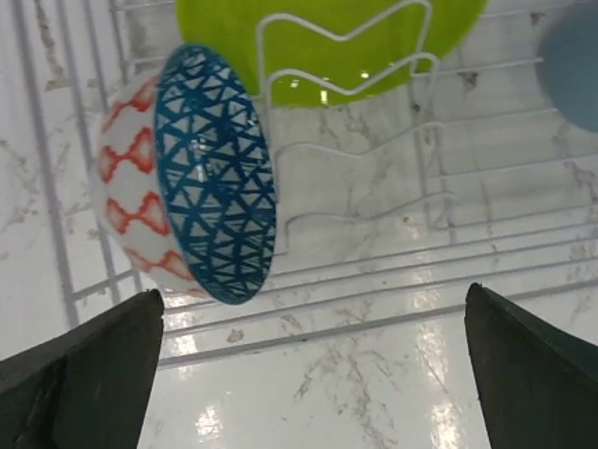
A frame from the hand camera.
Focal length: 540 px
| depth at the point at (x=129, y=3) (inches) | 13 |
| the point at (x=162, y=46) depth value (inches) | 13 |
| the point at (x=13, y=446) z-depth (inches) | 3 |
